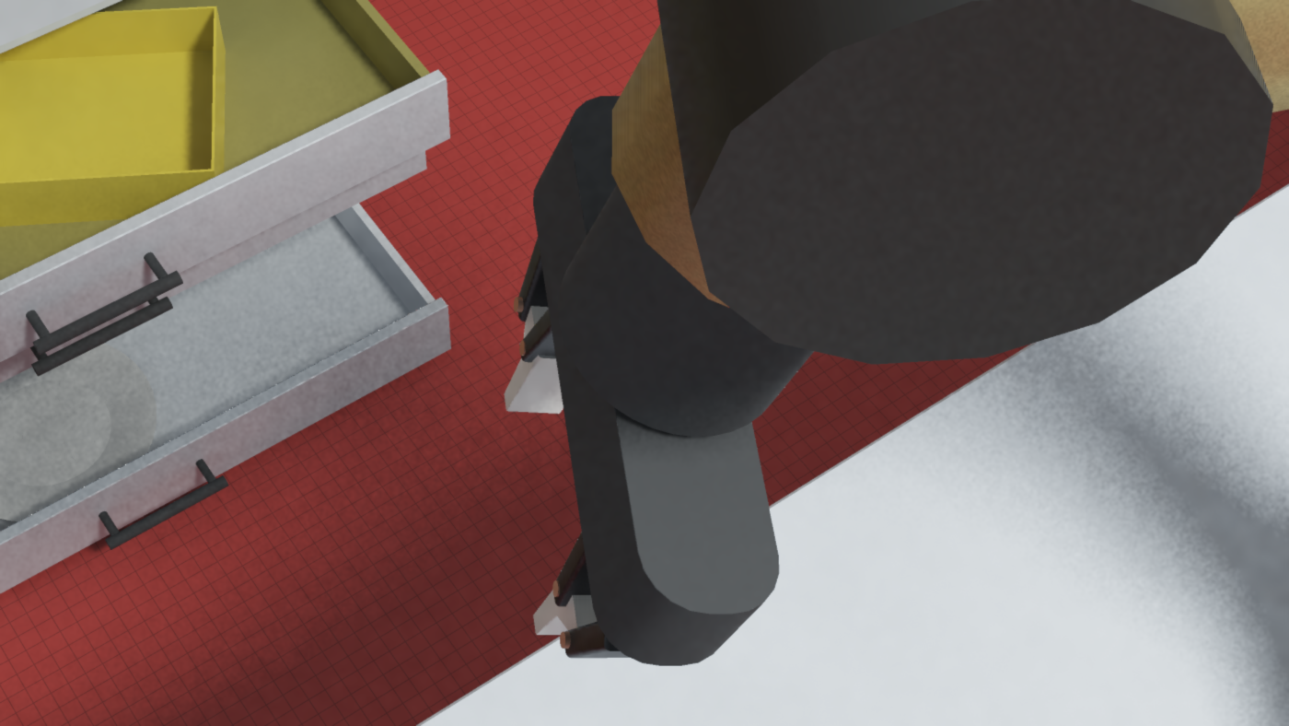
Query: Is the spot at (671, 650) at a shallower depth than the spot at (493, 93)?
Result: yep
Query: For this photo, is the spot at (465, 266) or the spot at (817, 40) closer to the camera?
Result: the spot at (817, 40)
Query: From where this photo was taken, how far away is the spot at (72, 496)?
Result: 1.654 m
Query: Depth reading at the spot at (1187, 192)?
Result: 0.354 m
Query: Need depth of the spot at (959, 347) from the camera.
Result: 0.390 m
